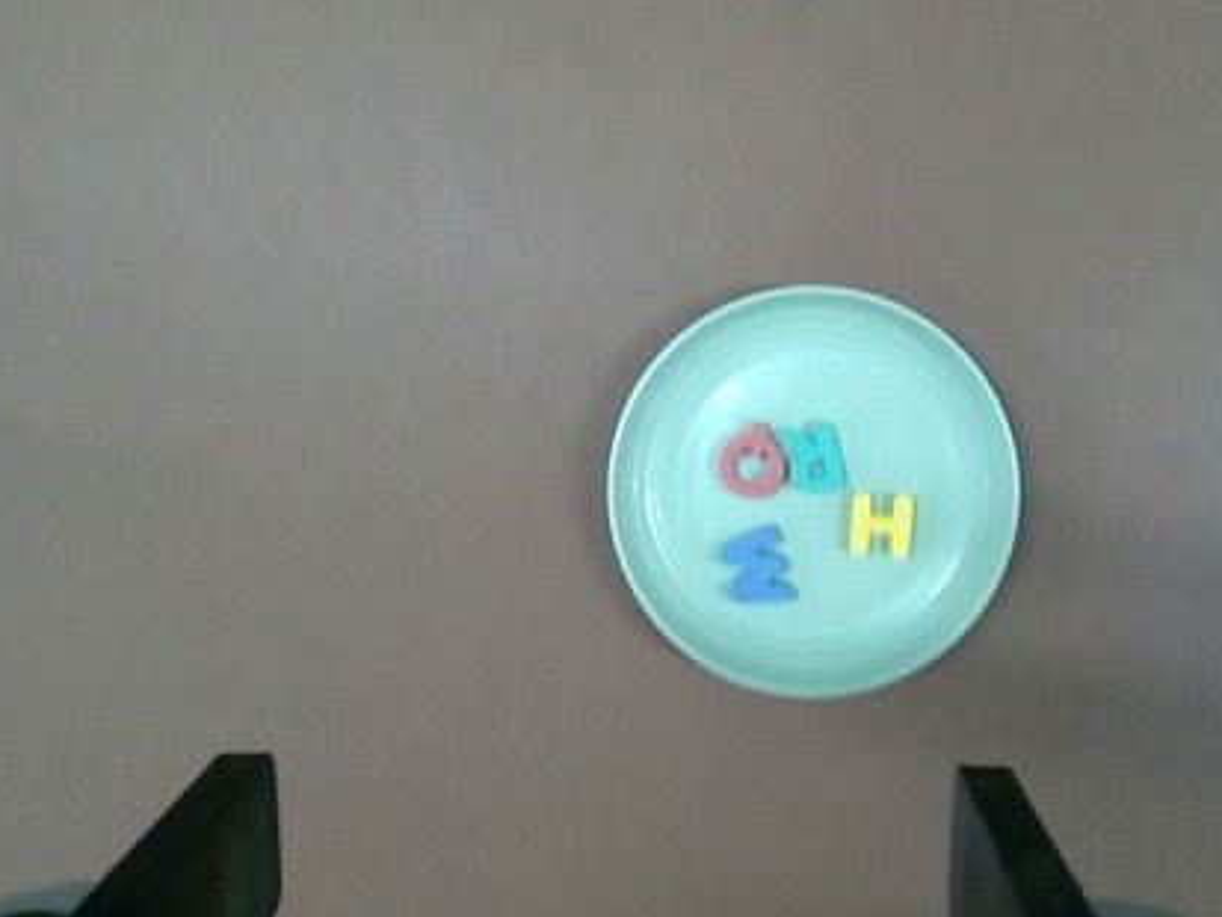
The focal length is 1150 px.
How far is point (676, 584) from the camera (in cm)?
57.8
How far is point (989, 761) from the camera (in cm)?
58.3
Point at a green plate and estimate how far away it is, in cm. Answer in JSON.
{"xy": [803, 406], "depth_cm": 57.9}
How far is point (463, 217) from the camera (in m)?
0.589
